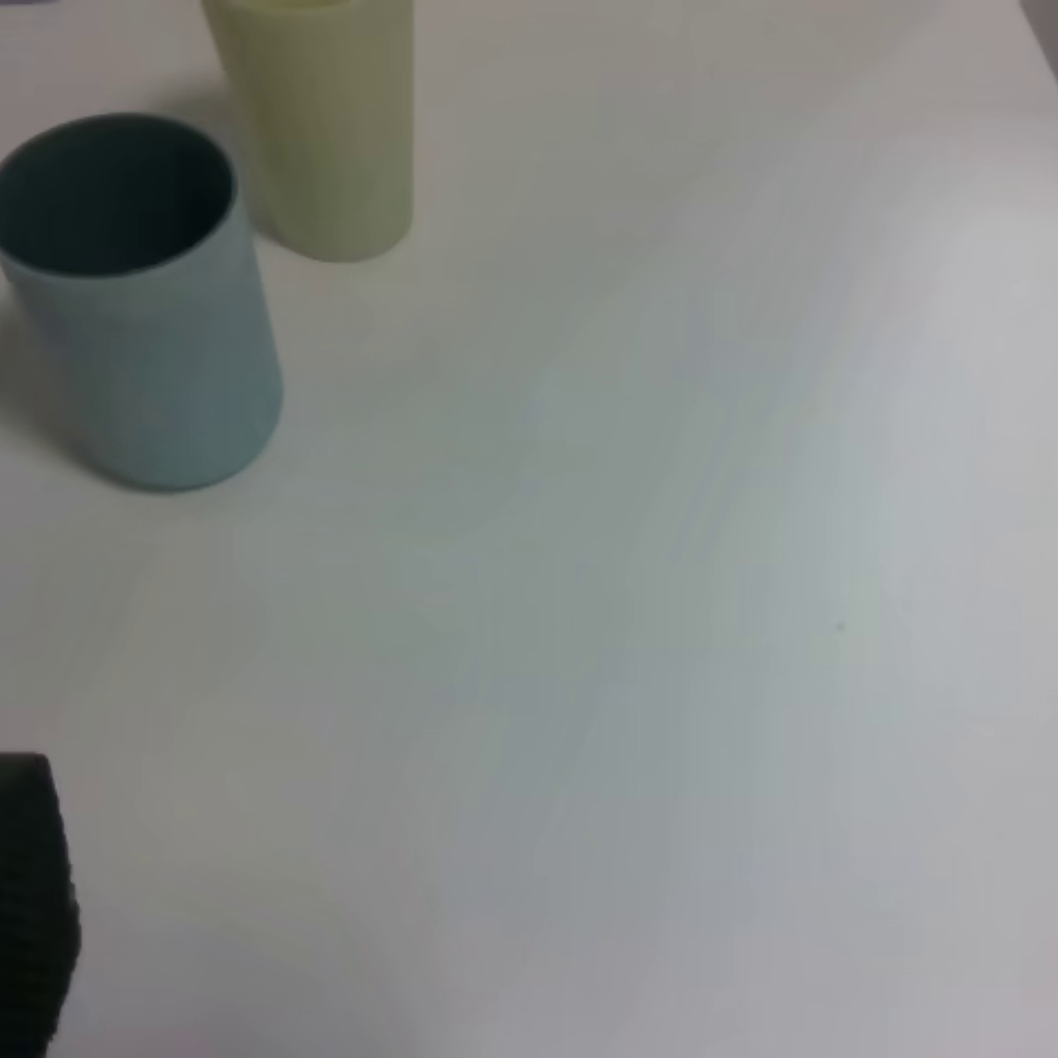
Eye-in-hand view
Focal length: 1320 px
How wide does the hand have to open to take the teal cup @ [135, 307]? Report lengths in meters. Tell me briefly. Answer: Edge to edge, the teal cup @ [135, 307] spans 0.063 m.
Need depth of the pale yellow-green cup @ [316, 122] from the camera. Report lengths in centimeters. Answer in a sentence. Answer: The pale yellow-green cup @ [316, 122] lies at roughly 43.1 cm from the camera.
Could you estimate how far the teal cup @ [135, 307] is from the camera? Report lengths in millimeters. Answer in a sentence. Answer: The teal cup @ [135, 307] appears at a camera distance of 352 mm.
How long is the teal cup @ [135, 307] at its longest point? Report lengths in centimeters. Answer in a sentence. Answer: The span of the teal cup @ [135, 307] along its longest direction is 11.3 cm.
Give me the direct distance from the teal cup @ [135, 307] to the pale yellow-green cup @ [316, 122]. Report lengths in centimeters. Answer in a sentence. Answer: In the real scene, the teal cup @ [135, 307] and the pale yellow-green cup @ [316, 122] are separated by 11.2 cm, point to point.
